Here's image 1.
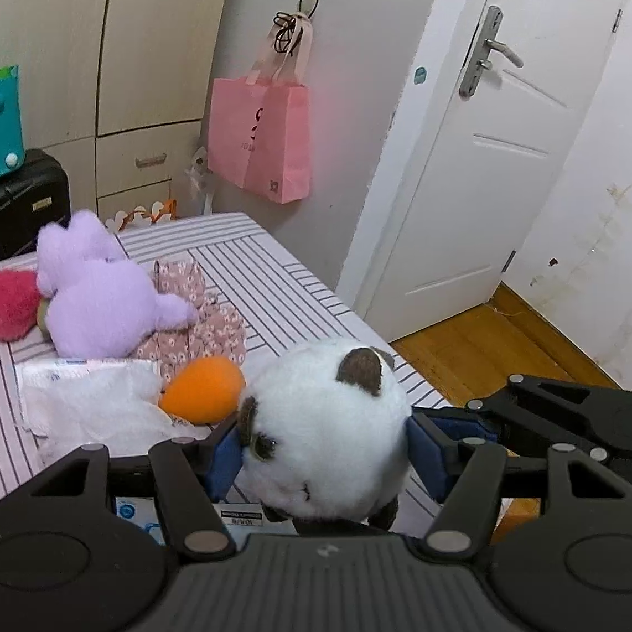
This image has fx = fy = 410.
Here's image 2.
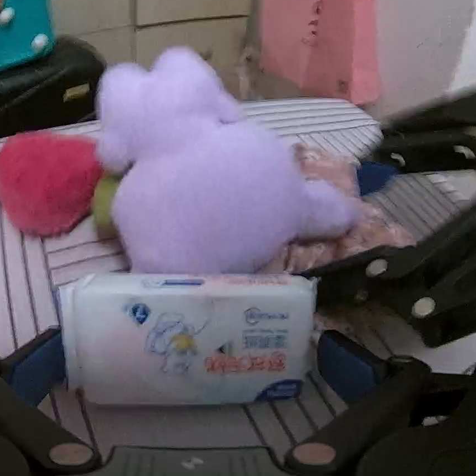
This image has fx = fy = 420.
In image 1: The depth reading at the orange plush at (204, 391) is 8.7in.
